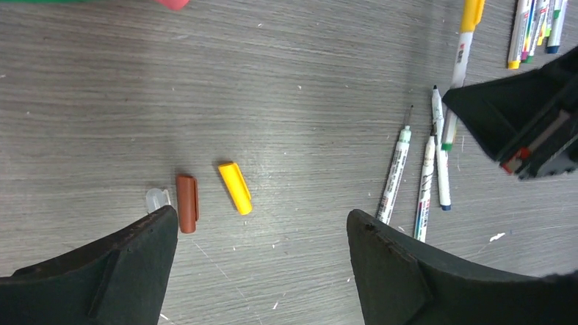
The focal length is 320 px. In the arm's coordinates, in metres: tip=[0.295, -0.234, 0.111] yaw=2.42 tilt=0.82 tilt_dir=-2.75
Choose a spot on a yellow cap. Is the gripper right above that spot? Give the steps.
Yellow cap: pixel (228, 169)
Going straight down, the gripper lands at: (209, 184)
Offset right in the picture ≈ 0.011 m
Offset up in the picture ≈ 0.013 m
Picture right, in the arm's axes = (cos(yaw), sin(yaw)) = (cos(2.42), sin(2.42)) = (-0.751, 0.661)
Picture up, in the arm's axes = (-sin(yaw), cos(yaw)) = (-0.661, -0.751)
Move = offset right × picture right + offset up × picture up = 0.011 × (-0.751, 0.661) + 0.013 × (-0.661, -0.751) = (-0.017, -0.002) m
Target = tip + move = (0.295, -0.234) + (-0.017, -0.002) = (0.278, -0.236) m
Length of the move = √((-0.017)² + (-0.002)²) = 0.017 m
Lined up (within 0.02 m)? 0.017 < 0.02, so yes
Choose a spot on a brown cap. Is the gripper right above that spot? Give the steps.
Brown cap: pixel (185, 181)
Going straight down, the gripper lands at: (209, 184)
Offset right in the picture ≈ -0.018 m
Offset up in the picture ≈ 0.005 m
Picture right, in the arm's axes = (cos(yaw), sin(yaw)) = (cos(2.42), sin(2.42)) = (-0.751, 0.661)
Picture up, in the arm's axes = (-sin(yaw), cos(yaw)) = (-0.661, -0.751)
Move = offset right × picture right + offset up × picture up = -0.018 × (-0.751, 0.661) + 0.005 × (-0.661, -0.751) = (0.010, -0.016) m
Target = tip + move = (0.295, -0.234) + (0.010, -0.016) = (0.305, -0.250) m
Length of the move = √(0.010² + (-0.016)²) = 0.019 m
Lined up (within 0.02 m)? 0.019 < 0.02, so yes
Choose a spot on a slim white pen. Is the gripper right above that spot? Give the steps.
Slim white pen: pixel (436, 98)
Going straight down, the gripper lands at: (209, 184)
Offset right in the picture ≈ 0.217 m
Offset up in the picture ≈ 0.068 m
Picture right, in the arm's axes = (cos(yaw), sin(yaw)) = (cos(2.42), sin(2.42)) = (-0.751, 0.661)
Picture up, in the arm's axes = (-sin(yaw), cos(yaw)) = (-0.661, -0.751)
Move = offset right × picture right + offset up × picture up = 0.217 × (-0.751, 0.661) + 0.068 × (-0.661, -0.751) = (-0.208, 0.092) m
Target = tip + move = (0.295, -0.234) + (-0.208, 0.092) = (0.087, -0.142) m
Length of the move = √((-0.208)² + 0.092²) = 0.227 m
Lined up (within 0.02 m)? 0.227 ≥ 0.02, so no
